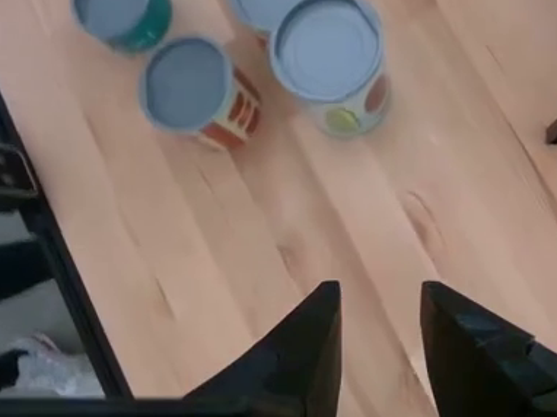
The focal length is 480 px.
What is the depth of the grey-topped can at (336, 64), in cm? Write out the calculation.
Real size ~ 6.1 cm
Endpoints: (299, 98), (381, 24)
Apparent size = sqrt((381 - 299)**2 + (98 - 24)**2) = 110 px
Depth = focal length * real size / apparent size = 480 * 6.1 / 110 = 26.6 cm
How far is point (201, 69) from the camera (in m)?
0.304
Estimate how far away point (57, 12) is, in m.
0.385
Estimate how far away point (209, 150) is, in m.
0.355
